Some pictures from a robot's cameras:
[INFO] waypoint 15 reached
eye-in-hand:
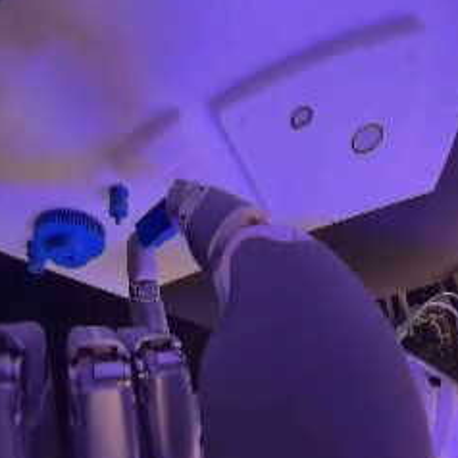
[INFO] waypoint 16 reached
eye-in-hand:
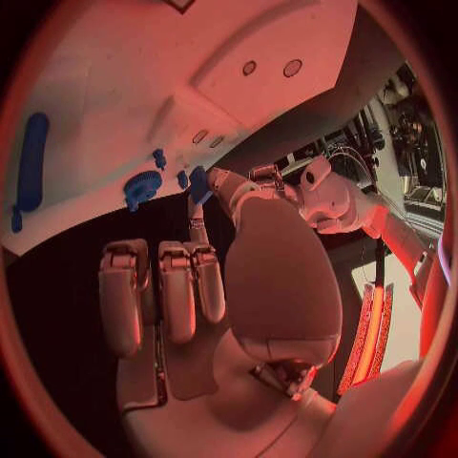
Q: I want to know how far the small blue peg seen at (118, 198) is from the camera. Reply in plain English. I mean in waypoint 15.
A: Along the camera's viewing axis, the small blue peg seen at (118, 198) is 16.8 cm out.
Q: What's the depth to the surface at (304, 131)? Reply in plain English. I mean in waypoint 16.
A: Looking through the camera, the surface at (304, 131) is about 27.9 cm away.
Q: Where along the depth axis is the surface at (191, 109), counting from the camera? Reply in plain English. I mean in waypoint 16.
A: The estimated depth of the surface at (191, 109) from the camera is 9.7 cm.
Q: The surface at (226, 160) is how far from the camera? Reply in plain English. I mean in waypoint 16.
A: The z-distance from the camera to the surface at (226, 160) is 28.3 cm.
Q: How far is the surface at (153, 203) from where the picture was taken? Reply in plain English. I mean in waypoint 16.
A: The distance from the camera to the surface at (153, 203) comes out to 28.4 cm.
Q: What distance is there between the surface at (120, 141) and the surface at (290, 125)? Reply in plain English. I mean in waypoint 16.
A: Between the surface at (120, 141) and the surface at (290, 125), the distance is 29.6 cm.
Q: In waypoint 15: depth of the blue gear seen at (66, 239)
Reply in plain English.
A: The blue gear seen at (66, 239) lies at roughly 18.1 cm from the camera.
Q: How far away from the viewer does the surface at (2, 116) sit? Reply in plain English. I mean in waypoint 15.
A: The range from the camera to the surface at (2, 116) is 10.3 cm.
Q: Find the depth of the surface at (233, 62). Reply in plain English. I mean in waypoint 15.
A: Relative to the camera, the surface at (233, 62) sits at a depth of 11.9 cm.
